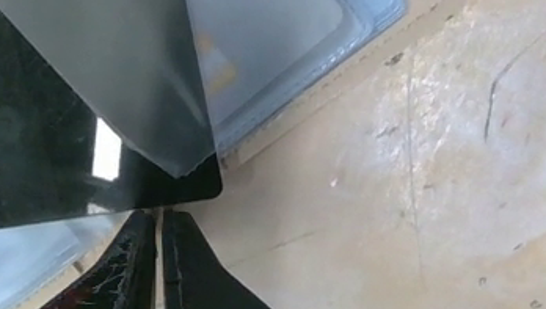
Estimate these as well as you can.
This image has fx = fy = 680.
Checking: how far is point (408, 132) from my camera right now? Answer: Maybe 144 mm.
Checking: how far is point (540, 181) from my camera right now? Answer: Maybe 148 mm.
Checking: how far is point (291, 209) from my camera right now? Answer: Maybe 150 mm.
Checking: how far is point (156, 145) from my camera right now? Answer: Maybe 139 mm.
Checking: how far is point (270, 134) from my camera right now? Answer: Maybe 144 mm.
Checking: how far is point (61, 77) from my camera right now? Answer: Maybe 132 mm.
